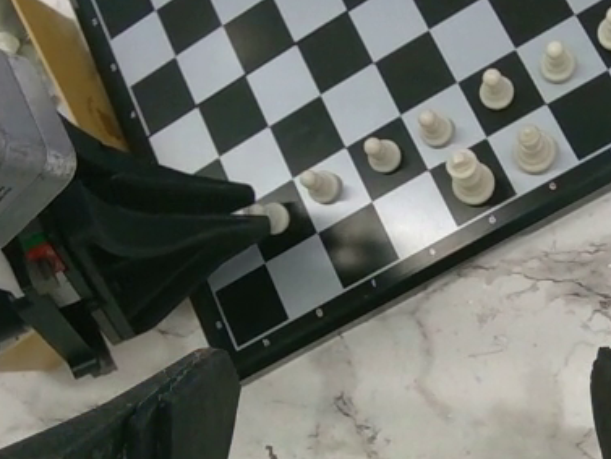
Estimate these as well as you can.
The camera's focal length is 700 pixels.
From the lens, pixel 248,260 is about 0.366 metres away.
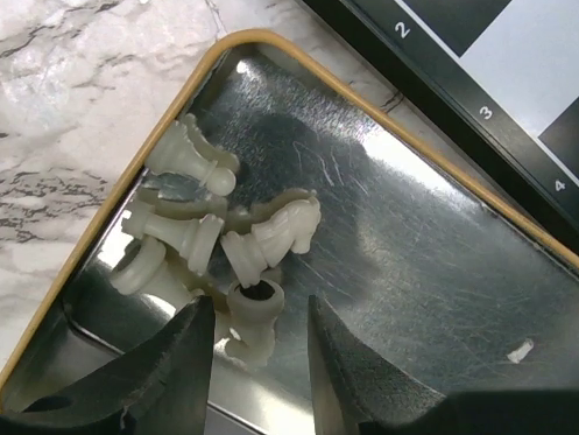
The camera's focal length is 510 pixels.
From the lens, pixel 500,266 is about 0.165 metres away.
